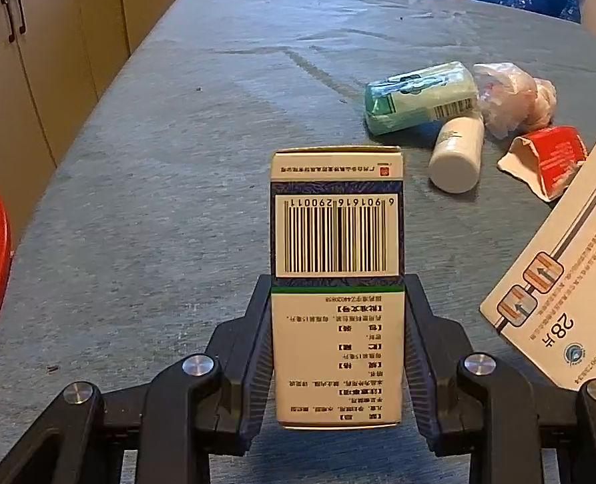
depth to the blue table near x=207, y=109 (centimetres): 27.6
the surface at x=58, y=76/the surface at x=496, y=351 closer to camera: surface at x=496, y=351
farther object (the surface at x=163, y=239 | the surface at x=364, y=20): surface at x=364, y=20
